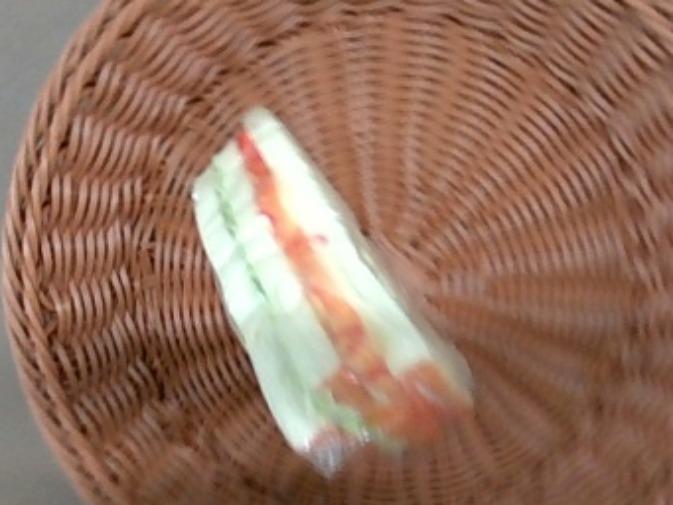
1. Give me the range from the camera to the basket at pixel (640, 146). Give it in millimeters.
311 millimetres
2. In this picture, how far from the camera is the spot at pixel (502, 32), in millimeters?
321 millimetres
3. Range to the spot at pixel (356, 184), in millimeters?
330 millimetres
